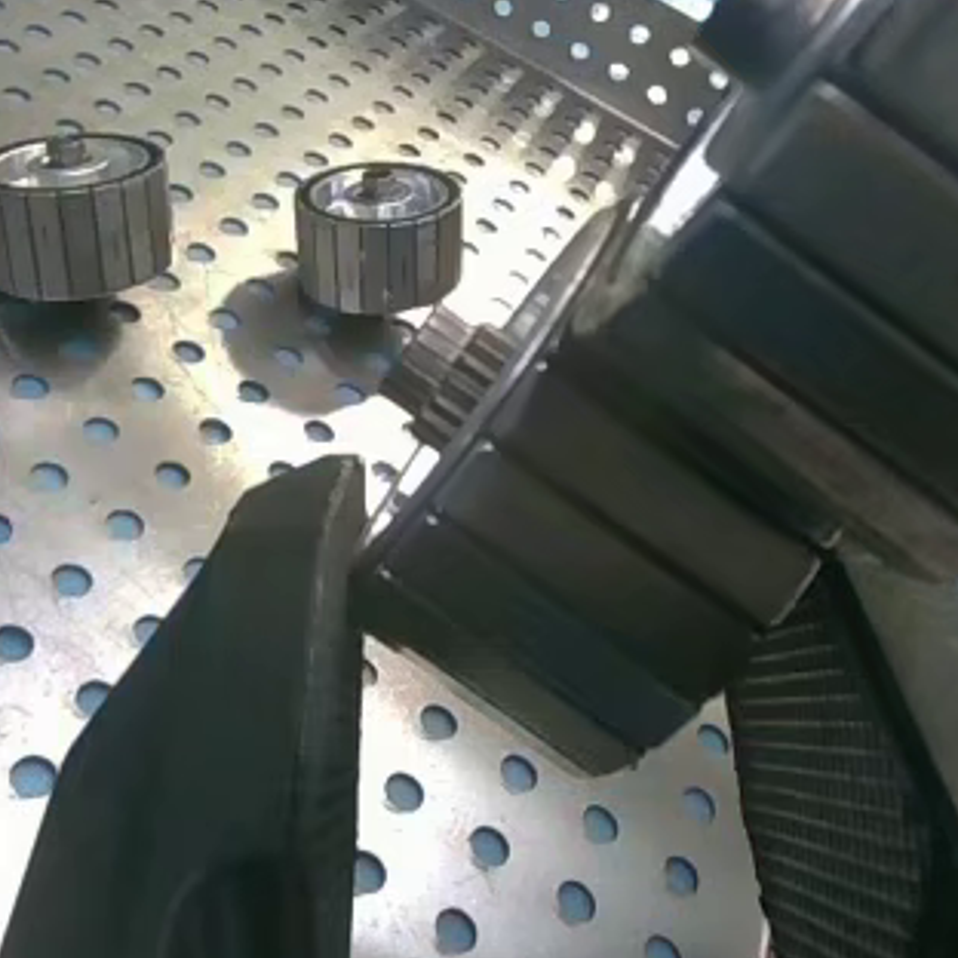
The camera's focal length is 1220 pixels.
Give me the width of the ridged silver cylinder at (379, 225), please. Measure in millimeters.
33mm
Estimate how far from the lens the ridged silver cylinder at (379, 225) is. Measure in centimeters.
22.9cm
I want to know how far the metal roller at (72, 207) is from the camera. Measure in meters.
0.200m
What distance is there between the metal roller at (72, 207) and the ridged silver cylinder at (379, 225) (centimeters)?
5.8cm
